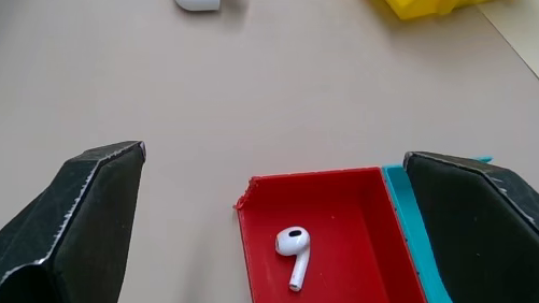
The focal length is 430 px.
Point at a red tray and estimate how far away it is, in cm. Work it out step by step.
Pixel: (362, 283)
Opposite edges: (248, 279), (408, 251)
Apparent size = sqrt((408 - 248)^2 + (279 - 251)^2) = 162 px
Real size: about 7.5 cm
Distance = focal length * real size / apparent size = 430 * 7.5 / 162 = 19.9 cm
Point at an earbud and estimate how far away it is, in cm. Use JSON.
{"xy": [292, 240], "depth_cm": 20.3}
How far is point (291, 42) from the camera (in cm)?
29.4
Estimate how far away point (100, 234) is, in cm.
7.0
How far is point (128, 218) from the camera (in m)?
0.088
